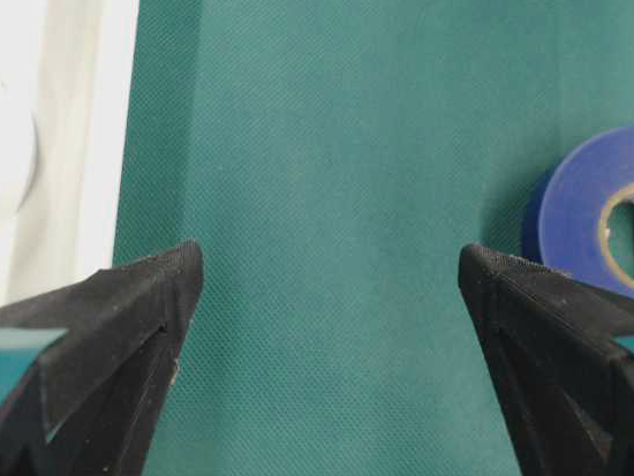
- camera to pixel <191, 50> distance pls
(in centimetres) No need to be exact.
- About 25 centimetres
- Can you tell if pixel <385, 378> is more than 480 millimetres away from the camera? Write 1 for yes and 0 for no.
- 0
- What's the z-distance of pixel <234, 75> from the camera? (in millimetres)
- About 250 millimetres
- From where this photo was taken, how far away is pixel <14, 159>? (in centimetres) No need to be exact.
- About 24 centimetres
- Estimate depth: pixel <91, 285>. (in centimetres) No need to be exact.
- About 13 centimetres
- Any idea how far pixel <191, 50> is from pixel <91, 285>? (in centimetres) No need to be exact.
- About 14 centimetres
